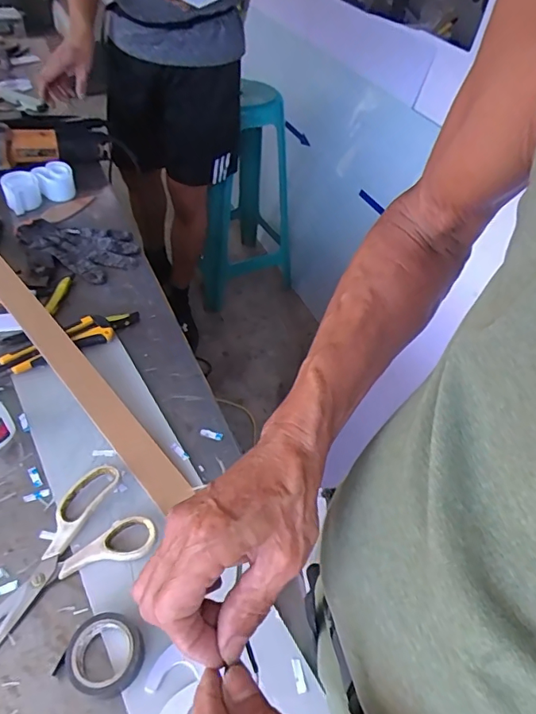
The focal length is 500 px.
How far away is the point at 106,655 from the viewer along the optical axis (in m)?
0.398

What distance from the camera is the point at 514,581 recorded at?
21.7 centimetres

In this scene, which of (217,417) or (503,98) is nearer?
(503,98)

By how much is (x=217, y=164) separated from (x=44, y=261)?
753mm

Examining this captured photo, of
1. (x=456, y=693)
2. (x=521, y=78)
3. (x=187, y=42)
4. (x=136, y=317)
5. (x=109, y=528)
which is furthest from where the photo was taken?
(x=187, y=42)

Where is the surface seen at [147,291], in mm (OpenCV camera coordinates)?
(-183, -98, 750)

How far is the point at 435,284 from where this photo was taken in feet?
1.291

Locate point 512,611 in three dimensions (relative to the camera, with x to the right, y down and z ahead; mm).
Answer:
(104, 108, 211)

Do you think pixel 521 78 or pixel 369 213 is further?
pixel 369 213

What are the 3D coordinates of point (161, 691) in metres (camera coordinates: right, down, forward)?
(-0.084, 0.264, 0.385)

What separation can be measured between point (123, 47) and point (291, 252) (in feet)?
3.092

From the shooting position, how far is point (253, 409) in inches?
61.62

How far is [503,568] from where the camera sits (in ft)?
0.725

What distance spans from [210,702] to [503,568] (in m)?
0.153

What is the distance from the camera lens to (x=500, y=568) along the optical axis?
0.221 metres

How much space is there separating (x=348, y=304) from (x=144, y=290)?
0.459 metres

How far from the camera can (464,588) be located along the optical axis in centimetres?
21.4

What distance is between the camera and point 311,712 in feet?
1.255

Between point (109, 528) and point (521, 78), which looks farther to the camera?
point (109, 528)

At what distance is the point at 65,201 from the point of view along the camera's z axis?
0.893 metres

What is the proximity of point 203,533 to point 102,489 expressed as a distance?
0.276 meters

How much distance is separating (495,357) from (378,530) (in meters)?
0.112

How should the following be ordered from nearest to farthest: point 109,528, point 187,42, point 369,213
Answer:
point 109,528 → point 187,42 → point 369,213
